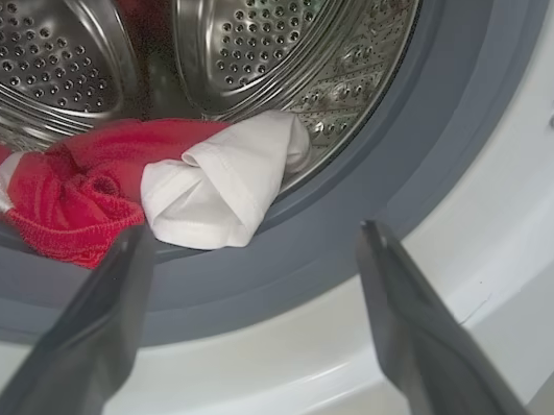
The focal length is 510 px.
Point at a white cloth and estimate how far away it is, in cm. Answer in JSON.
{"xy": [209, 191], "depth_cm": 31.6}
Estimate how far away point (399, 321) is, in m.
0.081
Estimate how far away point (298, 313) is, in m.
0.302
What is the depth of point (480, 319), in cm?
31.0
